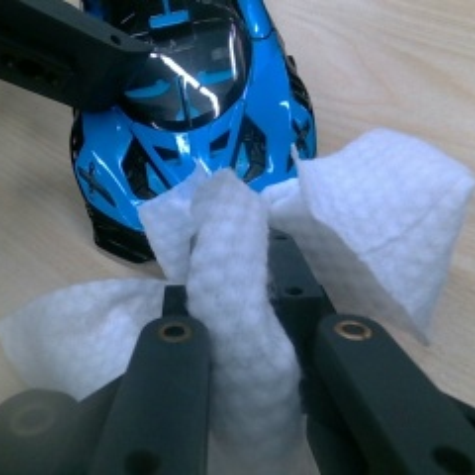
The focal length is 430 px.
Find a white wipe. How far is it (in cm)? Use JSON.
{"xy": [351, 212], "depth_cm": 8.4}
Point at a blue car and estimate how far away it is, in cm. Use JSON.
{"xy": [212, 113], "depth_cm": 11.8}
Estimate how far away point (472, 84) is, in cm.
14.2
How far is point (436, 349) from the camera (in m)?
0.102
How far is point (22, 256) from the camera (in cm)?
13.0
